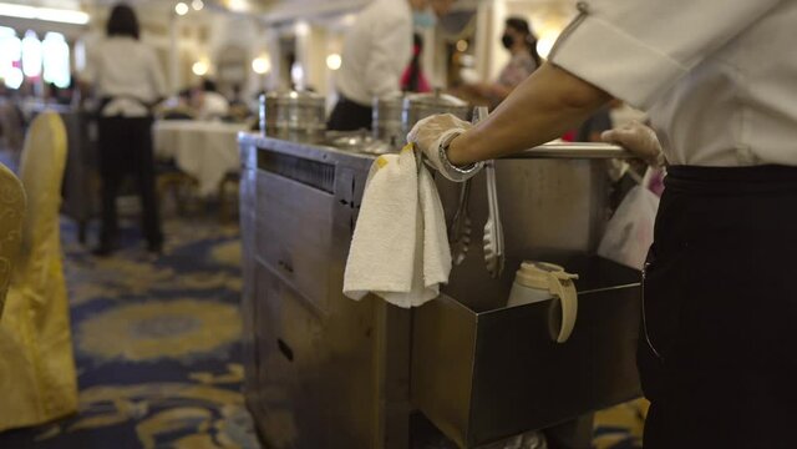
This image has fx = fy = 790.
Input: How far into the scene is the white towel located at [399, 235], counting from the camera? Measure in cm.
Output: 125.2 centimeters
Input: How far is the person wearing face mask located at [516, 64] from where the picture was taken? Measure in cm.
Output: 365.9 centimeters
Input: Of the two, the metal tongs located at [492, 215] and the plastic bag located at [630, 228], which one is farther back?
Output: The plastic bag
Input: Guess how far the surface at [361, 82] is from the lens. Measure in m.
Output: 3.023 meters
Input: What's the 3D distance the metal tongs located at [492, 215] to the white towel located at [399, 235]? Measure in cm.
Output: 17.8 centimeters
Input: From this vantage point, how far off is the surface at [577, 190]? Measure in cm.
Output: 166.3 centimeters
